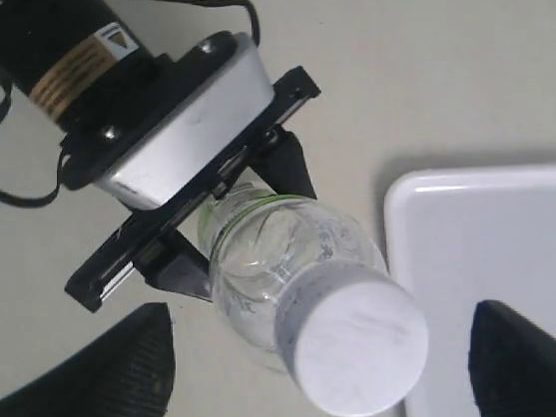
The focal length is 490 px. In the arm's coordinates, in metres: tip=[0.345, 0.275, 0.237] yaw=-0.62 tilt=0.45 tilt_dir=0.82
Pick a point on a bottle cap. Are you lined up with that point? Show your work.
Bottle cap: pixel (349, 343)
Going straight down, the gripper lands at: (322, 335)
Offset right in the image ≈ 0.008 m
Offset up in the image ≈ -0.002 m
Image right, in the arm's axes = (cos(yaw), sin(yaw)) = (cos(-0.62), sin(-0.62)) = (0.814, -0.581)
Image up, in the arm's axes = (-sin(yaw), cos(yaw)) = (0.581, 0.814)
Move = offset right * image right + offset up * image up = 0.008 * (0.814, -0.581) + (-0.002) * (0.581, 0.814) = (0.005, -0.006) m
New position = tip + move = (0.345, 0.275) + (0.005, -0.006) = (0.350, 0.269) m
Distance to move = sqrt(0.005^2 + (-0.006)^2) = 0.008 m
Lined up (within 0.02 m)? 0.008 < 0.02, so yes
